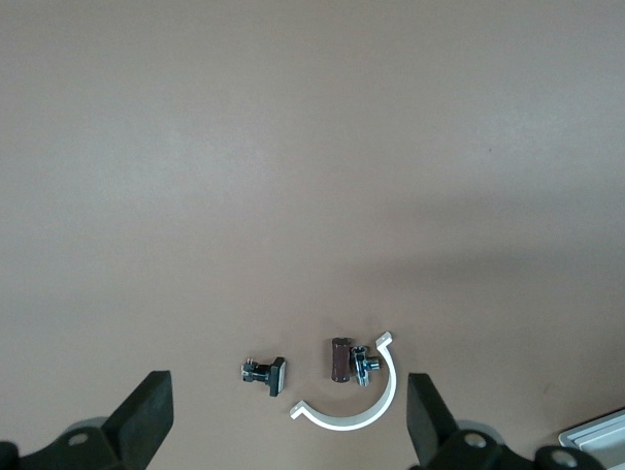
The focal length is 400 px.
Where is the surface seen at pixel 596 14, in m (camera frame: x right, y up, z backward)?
(0.385, 0.298, -0.544)

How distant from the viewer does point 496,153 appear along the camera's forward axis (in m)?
0.57

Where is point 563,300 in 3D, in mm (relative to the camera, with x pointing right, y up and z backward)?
(381, -99, -598)

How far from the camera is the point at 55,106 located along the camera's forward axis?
567 mm

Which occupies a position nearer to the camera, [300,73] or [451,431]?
[451,431]

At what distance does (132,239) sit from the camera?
1.942 ft

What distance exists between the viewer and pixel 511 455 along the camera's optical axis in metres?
0.11

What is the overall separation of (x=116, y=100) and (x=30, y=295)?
12.74 inches

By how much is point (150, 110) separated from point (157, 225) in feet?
0.54

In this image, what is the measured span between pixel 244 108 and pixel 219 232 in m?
0.18

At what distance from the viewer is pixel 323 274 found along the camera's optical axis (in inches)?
23.49

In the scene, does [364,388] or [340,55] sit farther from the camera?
[364,388]

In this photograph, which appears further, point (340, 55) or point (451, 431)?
point (340, 55)

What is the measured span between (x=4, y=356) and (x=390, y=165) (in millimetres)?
662

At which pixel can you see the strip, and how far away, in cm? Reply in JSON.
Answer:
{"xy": [364, 419], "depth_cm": 60.9}

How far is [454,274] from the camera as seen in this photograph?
0.59 m

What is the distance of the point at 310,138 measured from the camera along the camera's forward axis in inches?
22.44

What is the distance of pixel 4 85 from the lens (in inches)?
22.19
